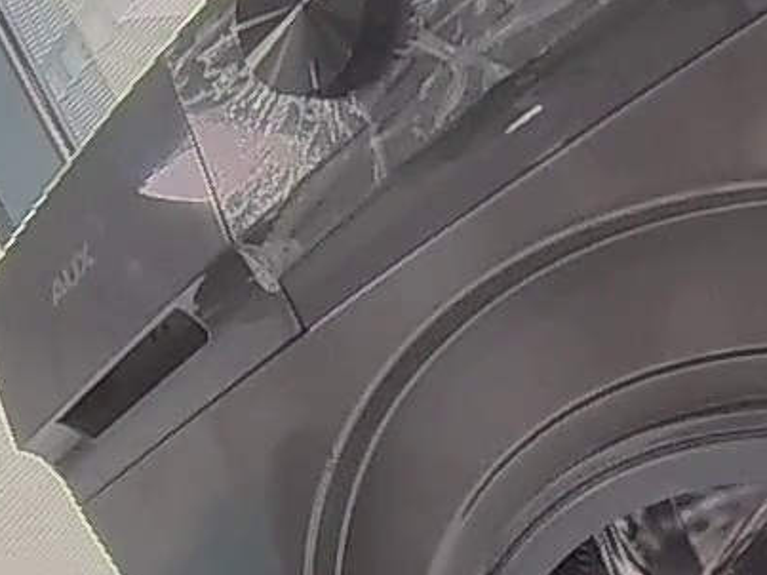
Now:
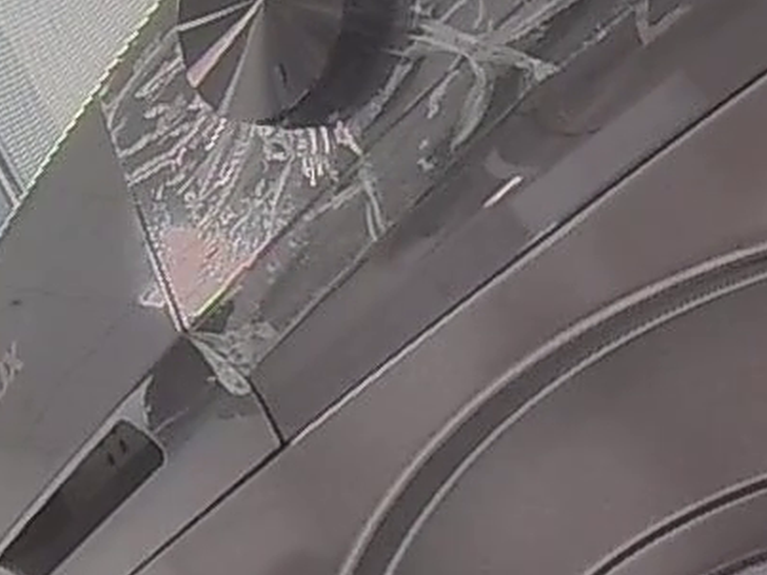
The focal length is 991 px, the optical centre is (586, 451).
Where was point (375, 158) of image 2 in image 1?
[380, 125]
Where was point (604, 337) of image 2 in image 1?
[545, 263]
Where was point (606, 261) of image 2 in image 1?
[547, 209]
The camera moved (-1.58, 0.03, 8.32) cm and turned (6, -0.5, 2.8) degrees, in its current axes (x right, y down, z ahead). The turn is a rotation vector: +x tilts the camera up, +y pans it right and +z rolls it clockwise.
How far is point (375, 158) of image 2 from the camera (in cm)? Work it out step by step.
Match in image 1: (380, 125)
Lens distortion: too large to triangulate
Estimated depth ≈ 21.5 cm
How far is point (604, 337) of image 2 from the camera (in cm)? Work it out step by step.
Match in image 1: (545, 263)
Lens distortion: small
With the camera's turn undone = (545, 263) rotated by (-6, 0.5, -2.8) degrees = (548, 371)
Disparity in x = 548 - 604 = -56 px
Pixels from centre = 548 - 586 = -38 px
Depth = (focal length × move right - pixels from centre × move ahead) / disparity = (991 × (-1.58) - (-38) × 8.32) / (-56) = (-1565.78 - (-316.16)) / (-56) = -1249.62 / (-56) = 22.3 cm
